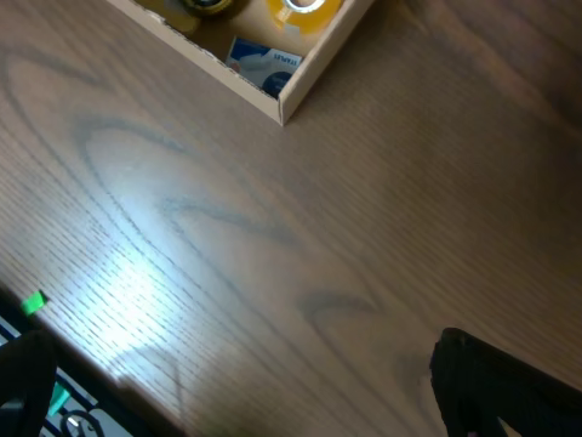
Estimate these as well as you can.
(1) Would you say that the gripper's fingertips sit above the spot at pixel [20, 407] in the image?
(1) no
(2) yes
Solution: 2
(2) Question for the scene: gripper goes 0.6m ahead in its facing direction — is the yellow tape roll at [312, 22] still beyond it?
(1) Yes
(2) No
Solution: 2
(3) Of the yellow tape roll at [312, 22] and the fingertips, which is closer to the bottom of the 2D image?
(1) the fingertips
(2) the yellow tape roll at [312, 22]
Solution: 1
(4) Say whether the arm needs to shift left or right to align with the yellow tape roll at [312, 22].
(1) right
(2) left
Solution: 1
